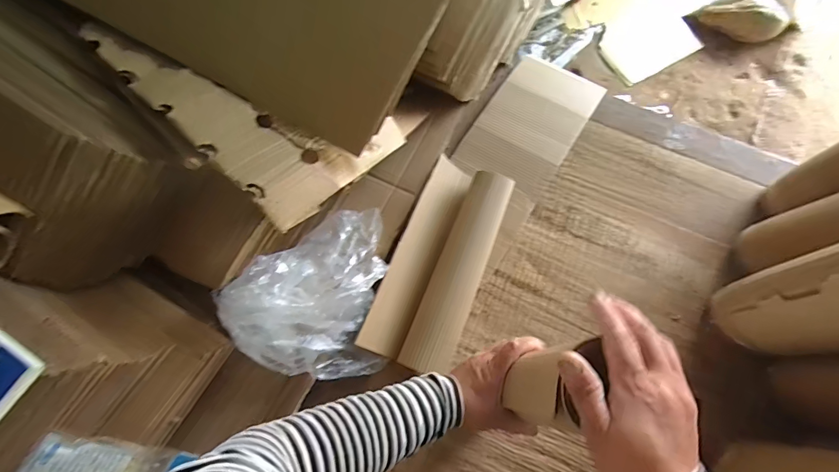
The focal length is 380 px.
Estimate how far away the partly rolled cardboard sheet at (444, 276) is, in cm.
69.6
